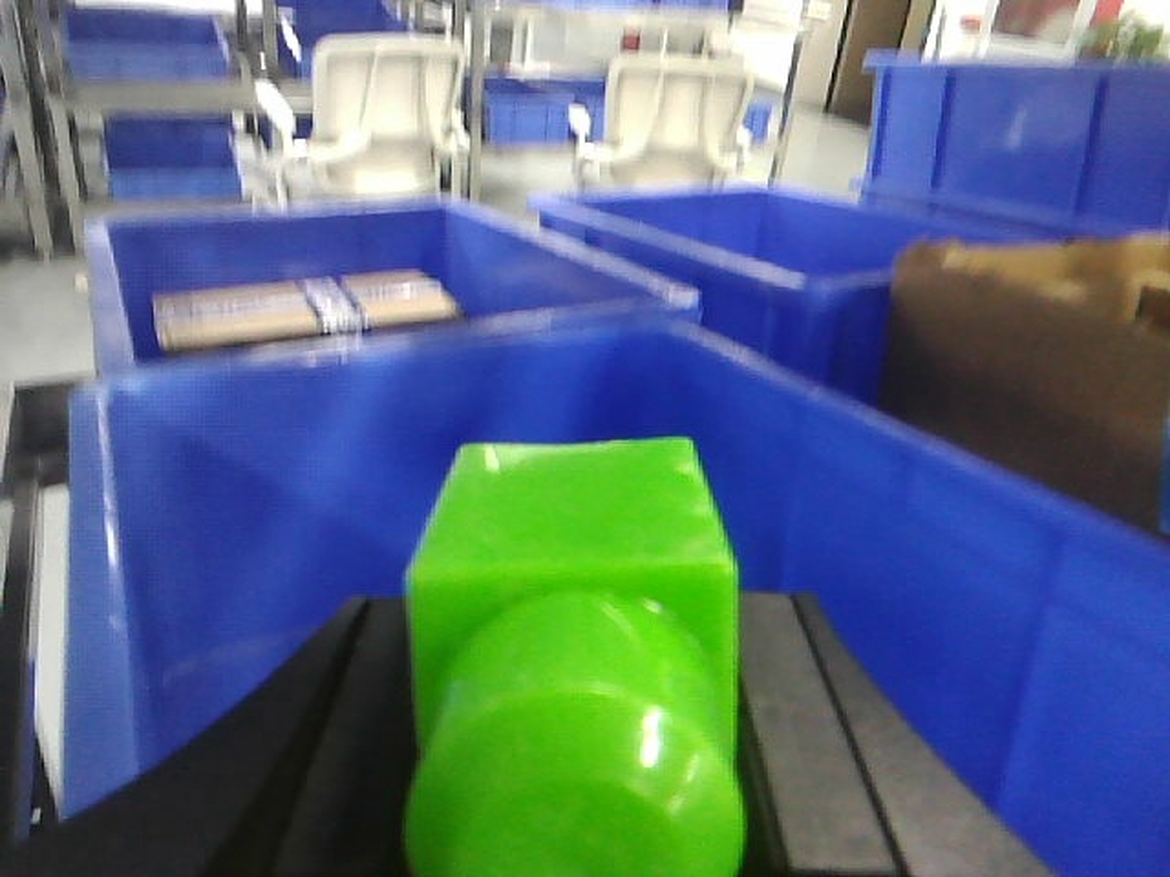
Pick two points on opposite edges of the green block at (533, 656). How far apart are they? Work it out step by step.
Physical size ≈ 3.2 cm
Edges: (412, 656), (739, 656)
Size in the image = 739 − 412 = 327 px
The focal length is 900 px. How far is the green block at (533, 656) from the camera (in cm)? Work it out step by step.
Depth = focal length × physical size ÷ size in the image = 900 × 3.2 ÷ 327 = 8.8 cm
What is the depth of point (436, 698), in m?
0.09
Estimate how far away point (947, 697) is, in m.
0.38
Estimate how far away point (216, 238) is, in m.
0.85
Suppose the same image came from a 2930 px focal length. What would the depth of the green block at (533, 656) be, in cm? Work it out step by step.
Depth = focal length × physical size ÷ size in the image = 2930 × 3.2 ÷ 327 = 28.7 cm
